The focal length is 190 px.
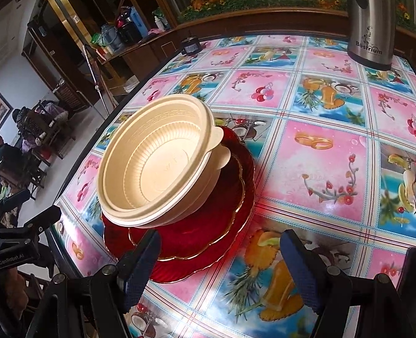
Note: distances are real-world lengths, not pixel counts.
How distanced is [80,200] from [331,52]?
701 mm

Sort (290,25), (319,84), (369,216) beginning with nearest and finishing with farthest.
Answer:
(369,216) → (319,84) → (290,25)

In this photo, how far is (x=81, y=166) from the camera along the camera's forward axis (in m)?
0.428

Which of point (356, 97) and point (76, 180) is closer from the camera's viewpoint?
point (356, 97)

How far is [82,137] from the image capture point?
2.535 metres

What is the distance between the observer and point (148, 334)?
15.9cm

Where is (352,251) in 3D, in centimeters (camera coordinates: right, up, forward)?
(15.1, -8.5, 14.2)

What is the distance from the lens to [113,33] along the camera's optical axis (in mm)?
1316

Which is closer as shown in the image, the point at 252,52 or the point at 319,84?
the point at 319,84

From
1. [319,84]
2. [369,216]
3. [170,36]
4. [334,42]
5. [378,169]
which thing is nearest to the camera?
[369,216]

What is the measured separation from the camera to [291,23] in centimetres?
84.3

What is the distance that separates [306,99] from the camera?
0.277 metres

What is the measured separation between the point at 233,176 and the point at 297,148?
0.328 ft

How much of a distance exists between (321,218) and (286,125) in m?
0.149

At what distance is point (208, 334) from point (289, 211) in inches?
6.55

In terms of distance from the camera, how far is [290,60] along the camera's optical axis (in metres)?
0.365

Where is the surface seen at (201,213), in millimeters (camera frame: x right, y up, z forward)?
(-8, -52, 218)

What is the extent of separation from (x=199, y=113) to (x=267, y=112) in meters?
0.155

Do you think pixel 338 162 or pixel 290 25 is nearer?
pixel 338 162

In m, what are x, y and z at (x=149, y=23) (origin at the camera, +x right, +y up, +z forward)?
(-0.529, 1.273, 1.247)

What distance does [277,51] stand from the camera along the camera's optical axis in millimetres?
406

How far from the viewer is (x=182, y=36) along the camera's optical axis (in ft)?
4.146

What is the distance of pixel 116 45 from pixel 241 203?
6.590 ft
